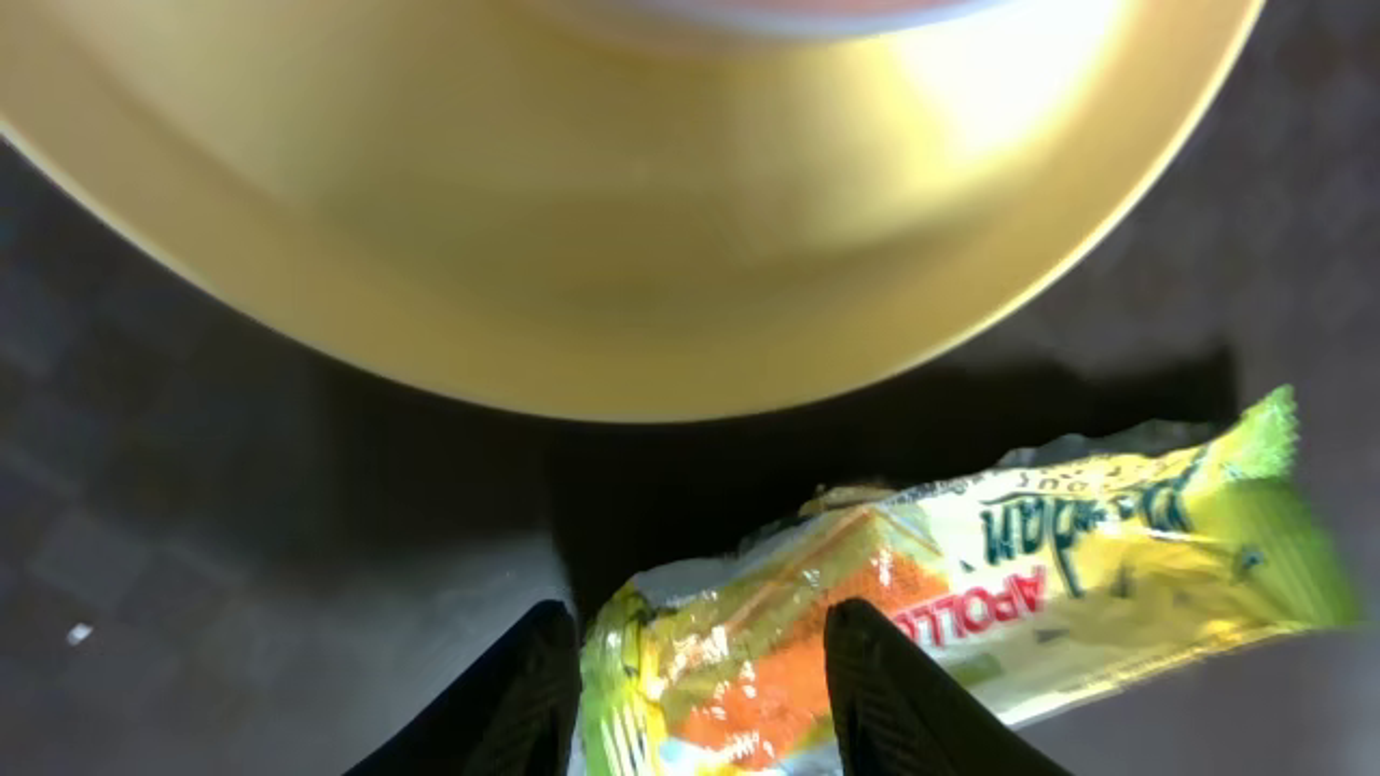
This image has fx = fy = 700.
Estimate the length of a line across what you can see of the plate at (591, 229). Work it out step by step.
Real size ~ 12.8 cm
Edges: (98, 211), (1124, 211)
Apparent size = 1124 - 98 = 1026 px
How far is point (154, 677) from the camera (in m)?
0.11
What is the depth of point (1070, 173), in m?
0.10
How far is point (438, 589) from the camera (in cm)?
11.2
